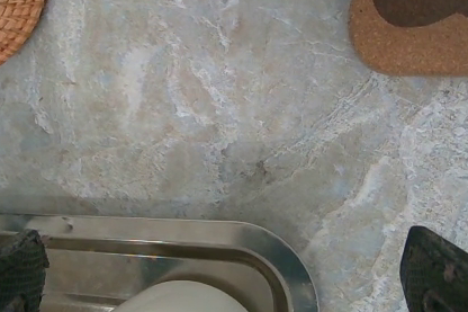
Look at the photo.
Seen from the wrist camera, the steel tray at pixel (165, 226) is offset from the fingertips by 0.026 m to the left.
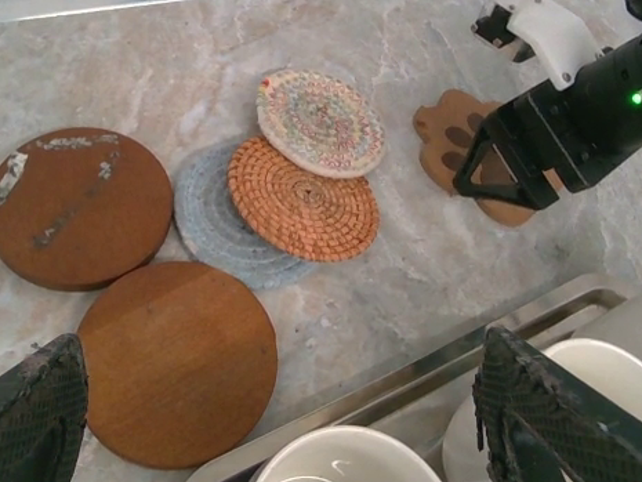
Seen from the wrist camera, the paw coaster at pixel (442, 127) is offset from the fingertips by 0.132 m to the right.
